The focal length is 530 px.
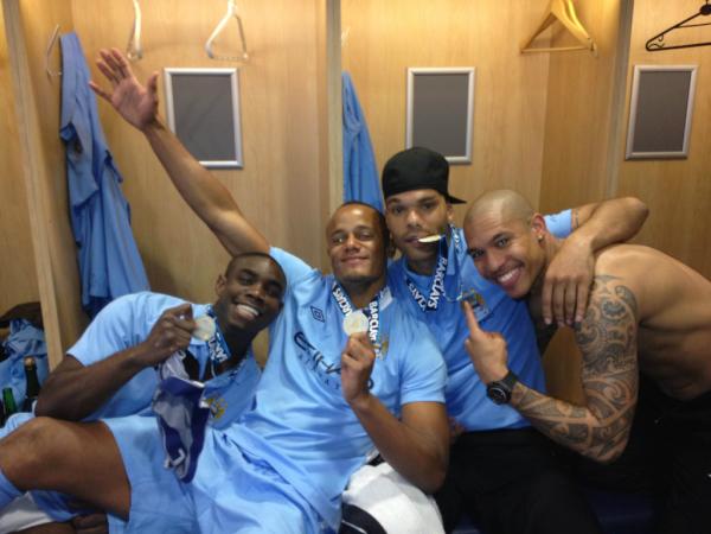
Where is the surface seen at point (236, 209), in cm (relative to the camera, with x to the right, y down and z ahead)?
(-44, -21, 196)

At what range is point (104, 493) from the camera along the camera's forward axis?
1465mm

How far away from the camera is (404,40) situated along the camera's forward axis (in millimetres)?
2764

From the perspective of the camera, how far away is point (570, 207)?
8.62ft

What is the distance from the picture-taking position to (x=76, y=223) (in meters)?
2.38

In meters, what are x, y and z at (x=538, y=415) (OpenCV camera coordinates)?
(0.51, 0.41, 1.47)

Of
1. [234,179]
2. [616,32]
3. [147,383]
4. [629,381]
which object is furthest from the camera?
[234,179]

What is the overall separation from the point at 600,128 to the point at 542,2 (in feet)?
2.99

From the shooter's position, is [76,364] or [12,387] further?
[12,387]

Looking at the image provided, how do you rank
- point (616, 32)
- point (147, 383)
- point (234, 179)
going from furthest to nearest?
point (234, 179) → point (616, 32) → point (147, 383)

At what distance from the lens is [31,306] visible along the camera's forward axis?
265 centimetres

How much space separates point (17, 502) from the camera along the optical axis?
155 centimetres

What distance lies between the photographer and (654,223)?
3.10m

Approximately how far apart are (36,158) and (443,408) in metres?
1.81

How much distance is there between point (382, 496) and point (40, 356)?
1851 mm

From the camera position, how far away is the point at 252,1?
2670 millimetres

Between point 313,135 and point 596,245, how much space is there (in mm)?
1683

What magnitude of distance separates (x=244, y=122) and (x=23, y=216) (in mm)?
1255

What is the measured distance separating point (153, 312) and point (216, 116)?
4.40 ft

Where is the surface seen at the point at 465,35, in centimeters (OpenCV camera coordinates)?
(58, -123, 279)

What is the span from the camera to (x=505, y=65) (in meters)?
2.84

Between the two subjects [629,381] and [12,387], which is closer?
[629,381]

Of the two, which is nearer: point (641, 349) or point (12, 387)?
point (641, 349)
